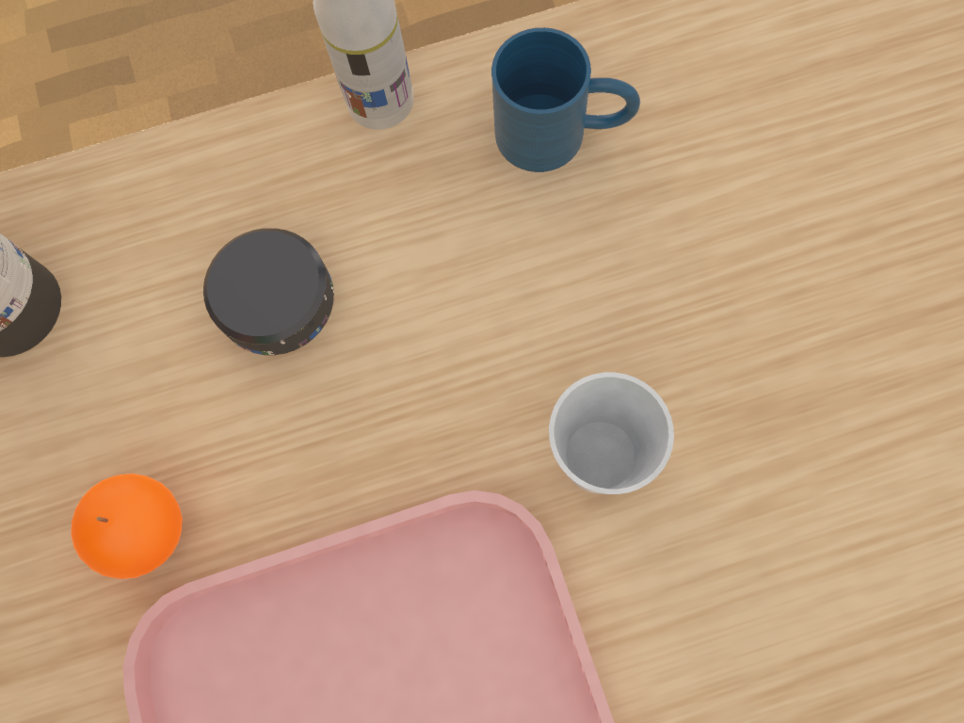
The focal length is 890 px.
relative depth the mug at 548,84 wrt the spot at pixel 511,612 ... 9 cm
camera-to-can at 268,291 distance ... 60 cm
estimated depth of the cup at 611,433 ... 60 cm
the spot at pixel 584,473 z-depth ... 59 cm
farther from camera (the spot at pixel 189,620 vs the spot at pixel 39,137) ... the spot at pixel 39,137
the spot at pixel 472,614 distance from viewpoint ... 57 cm
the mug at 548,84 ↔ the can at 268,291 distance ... 26 cm
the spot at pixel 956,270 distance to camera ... 62 cm
